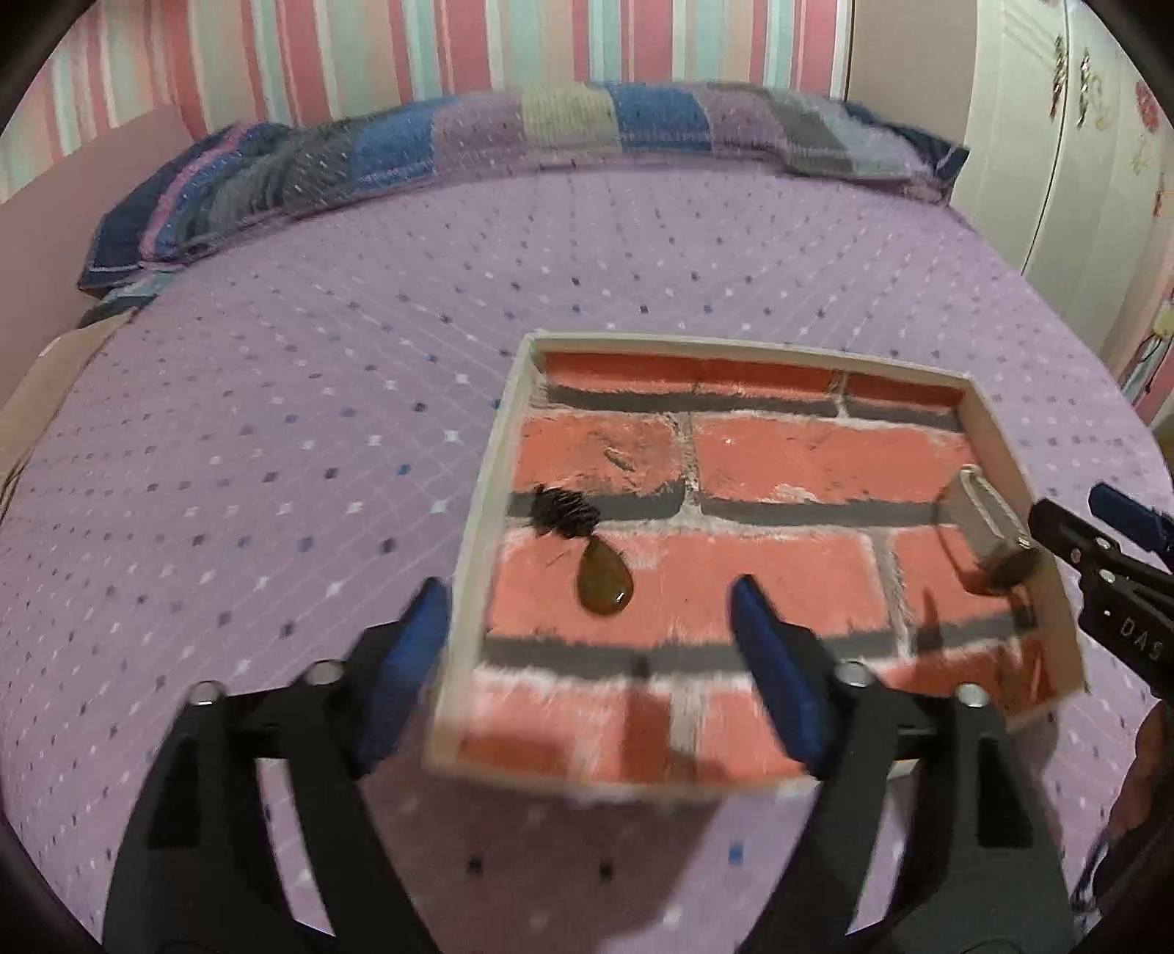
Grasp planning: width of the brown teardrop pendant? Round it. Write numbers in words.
Three centimetres.
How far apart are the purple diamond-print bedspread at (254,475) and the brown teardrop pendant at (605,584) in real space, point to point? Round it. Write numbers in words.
Twenty-five centimetres.
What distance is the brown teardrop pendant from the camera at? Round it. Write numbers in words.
Twenty centimetres.
